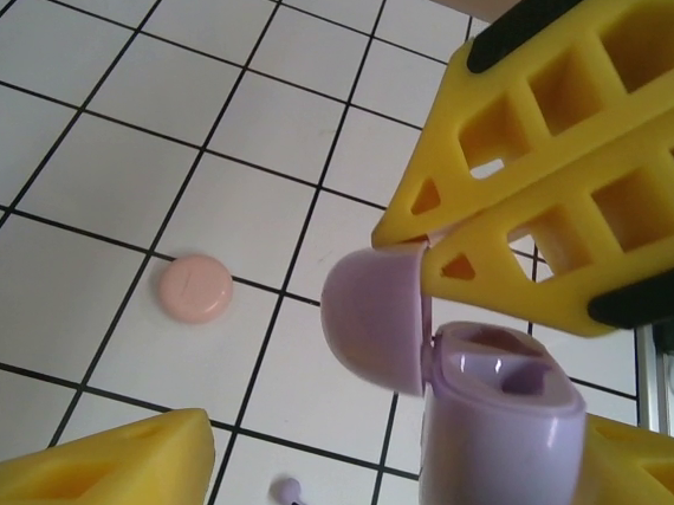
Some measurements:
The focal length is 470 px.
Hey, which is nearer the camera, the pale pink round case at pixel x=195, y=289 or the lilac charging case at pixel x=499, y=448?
The lilac charging case.

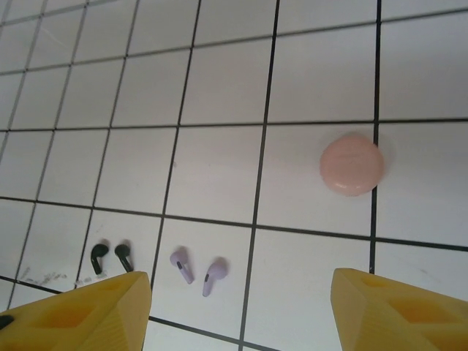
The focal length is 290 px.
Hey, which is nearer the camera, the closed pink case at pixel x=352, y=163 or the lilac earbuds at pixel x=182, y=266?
The closed pink case.

